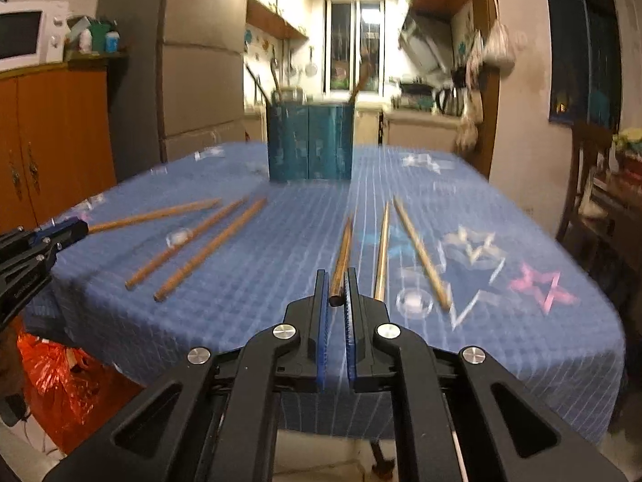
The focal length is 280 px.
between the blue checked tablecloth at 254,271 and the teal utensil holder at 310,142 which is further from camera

teal utensil holder

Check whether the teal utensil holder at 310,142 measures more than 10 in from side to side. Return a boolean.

false

